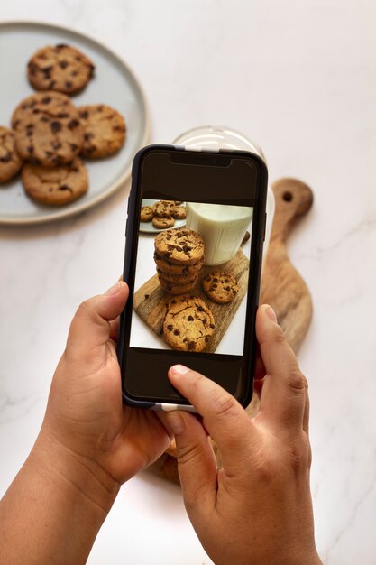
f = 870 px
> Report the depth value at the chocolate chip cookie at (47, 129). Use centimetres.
66.0 cm.
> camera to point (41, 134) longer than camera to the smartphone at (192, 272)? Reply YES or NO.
YES.
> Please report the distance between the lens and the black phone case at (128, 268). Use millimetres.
498 mm.
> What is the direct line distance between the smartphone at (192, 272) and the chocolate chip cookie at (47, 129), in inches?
8.6 in.
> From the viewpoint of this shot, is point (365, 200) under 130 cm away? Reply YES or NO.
YES.
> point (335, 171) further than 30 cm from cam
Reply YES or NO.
YES.
